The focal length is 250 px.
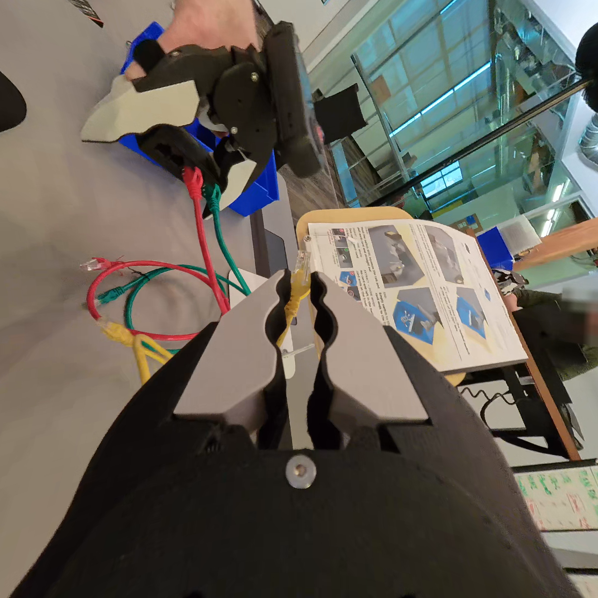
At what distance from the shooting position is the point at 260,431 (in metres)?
0.401

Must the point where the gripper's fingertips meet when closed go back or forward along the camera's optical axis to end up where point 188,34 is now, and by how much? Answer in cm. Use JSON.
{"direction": "forward", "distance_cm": 3.4}

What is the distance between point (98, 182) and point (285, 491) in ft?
1.559

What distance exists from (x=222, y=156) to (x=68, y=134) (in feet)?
0.895

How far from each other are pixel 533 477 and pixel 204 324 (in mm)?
1365

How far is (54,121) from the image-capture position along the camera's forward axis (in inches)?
13.61

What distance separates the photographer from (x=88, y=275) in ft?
1.033

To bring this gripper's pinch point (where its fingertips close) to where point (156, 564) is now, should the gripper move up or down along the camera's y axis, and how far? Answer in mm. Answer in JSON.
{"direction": "down", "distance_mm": 56}

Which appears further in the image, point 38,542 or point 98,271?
point 98,271

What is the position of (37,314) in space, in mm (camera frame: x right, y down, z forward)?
(-279, 17, 268)

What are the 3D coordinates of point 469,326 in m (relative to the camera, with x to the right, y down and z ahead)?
(0.288, 0.047, 0.424)

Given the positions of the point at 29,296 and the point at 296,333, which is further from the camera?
the point at 296,333

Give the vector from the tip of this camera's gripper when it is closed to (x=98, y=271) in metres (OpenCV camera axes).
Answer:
(-0.261, -0.021, 0.173)

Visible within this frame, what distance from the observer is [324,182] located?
340.7cm

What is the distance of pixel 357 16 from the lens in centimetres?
371.2

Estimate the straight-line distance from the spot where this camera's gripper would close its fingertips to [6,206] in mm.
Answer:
359

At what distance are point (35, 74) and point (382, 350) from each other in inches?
22.66

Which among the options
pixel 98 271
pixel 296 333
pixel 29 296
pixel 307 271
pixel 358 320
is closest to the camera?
pixel 358 320

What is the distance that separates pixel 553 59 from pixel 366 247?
470.0 cm

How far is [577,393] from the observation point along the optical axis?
3.026m

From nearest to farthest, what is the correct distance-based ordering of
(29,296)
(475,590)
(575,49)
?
(475,590) < (29,296) < (575,49)

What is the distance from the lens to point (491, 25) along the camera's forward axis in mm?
4369

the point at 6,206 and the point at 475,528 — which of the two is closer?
the point at 475,528

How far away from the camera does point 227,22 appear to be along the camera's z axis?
0.651 ft

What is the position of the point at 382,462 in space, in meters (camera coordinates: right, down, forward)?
(0.017, 0.033, 0.051)

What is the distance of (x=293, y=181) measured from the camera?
2658 mm

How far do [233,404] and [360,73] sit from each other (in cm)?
578.3
